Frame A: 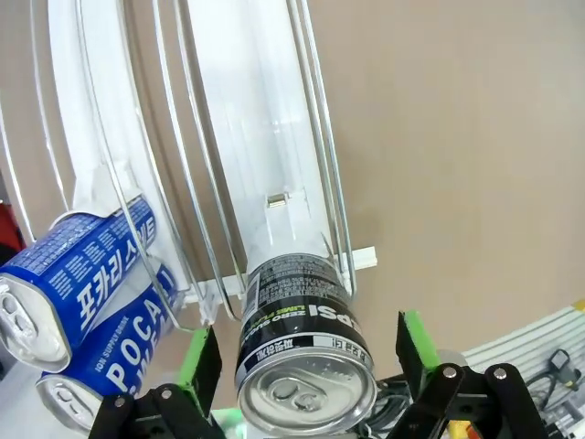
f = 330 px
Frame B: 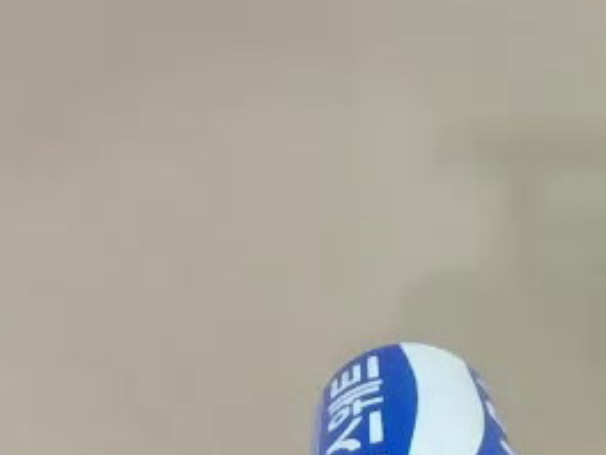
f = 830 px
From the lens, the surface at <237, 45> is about 41.4 centimeters away.
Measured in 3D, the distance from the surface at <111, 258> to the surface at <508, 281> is 20.0 centimeters.
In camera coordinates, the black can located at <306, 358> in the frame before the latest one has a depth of 10.9 centimeters.
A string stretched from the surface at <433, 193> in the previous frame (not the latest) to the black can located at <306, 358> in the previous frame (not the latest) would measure 18.7 centimeters.
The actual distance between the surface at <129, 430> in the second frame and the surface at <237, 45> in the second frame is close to 20.4 centimeters.
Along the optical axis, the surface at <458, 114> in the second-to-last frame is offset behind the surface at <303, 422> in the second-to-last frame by 10.6 centimeters.
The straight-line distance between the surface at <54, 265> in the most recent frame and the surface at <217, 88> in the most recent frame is 12.6 centimeters.
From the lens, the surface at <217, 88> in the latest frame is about 41.5 centimeters away.
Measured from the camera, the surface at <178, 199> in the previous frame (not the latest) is 23.4 centimeters away.
